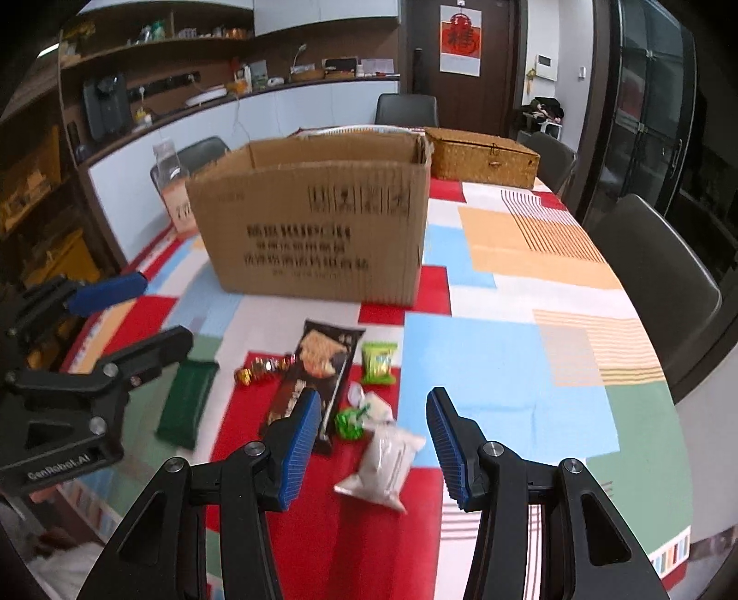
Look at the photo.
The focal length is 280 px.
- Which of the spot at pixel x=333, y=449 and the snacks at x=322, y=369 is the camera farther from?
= snacks at x=322, y=369
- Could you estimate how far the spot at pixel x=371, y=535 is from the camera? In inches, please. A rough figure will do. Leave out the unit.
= 6
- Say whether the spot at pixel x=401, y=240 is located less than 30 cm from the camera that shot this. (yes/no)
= yes
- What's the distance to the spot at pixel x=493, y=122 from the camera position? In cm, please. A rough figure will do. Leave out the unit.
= 185
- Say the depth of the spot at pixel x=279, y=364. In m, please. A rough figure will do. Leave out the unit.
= 0.24
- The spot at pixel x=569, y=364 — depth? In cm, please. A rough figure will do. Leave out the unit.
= 24
